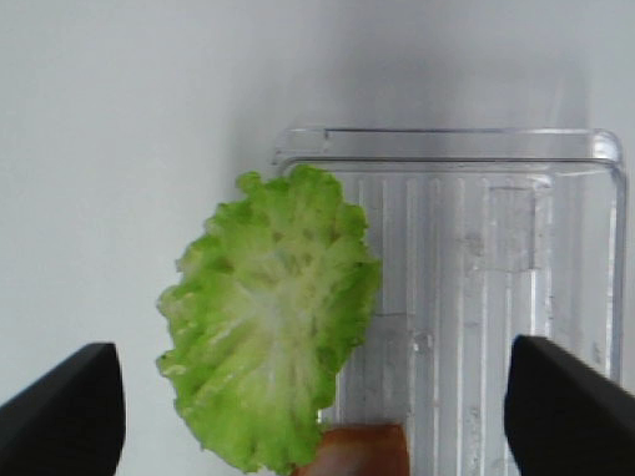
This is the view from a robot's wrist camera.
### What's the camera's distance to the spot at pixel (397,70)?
27.4 cm

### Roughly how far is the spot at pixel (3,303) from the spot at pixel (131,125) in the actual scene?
9.9 cm

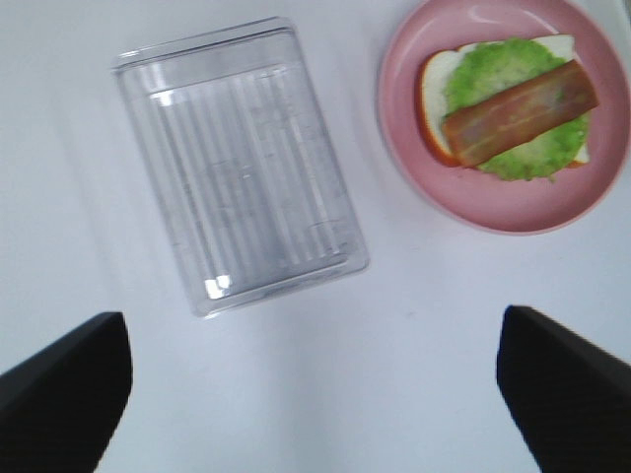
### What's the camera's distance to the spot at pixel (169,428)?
38.1 cm

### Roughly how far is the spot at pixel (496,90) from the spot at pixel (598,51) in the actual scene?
9.5 cm

